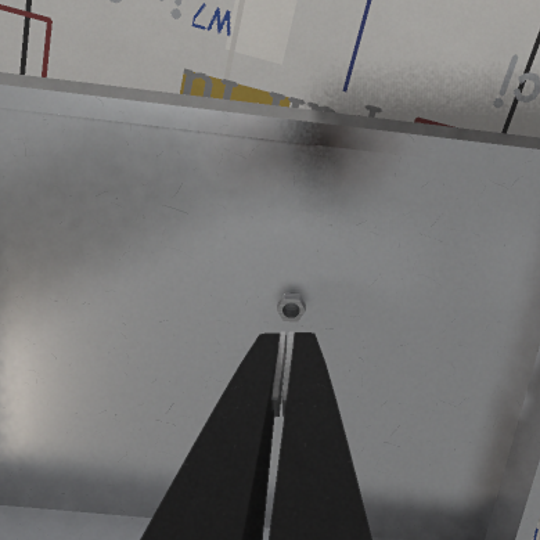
How far from the camera would you say the nut is? In millimetres, please.
213 mm.
need to line the fingers up with the tray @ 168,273, which way, left or right?
Left.
What movement along the gripper's own three axes takes its tips to pixel 299,205? In millimetres, please.
Right by 0 mm / up by 10 mm / forward by 74 mm.
What lateral and vertical jog brings the TCP onto the line toward pixel 92,115? In millimetres, please.
Left by 62 mm / up by 47 mm.
What's the depth of the tray in this frame? In millimetres, please.
210 mm.
Find the distance between pixel 92,115 and the camera. In millimetres, please.
168 mm.
To get my fingers lined up with the nut, which way and how far do I move sideways? In millimetres, please.
Left by 5 mm.
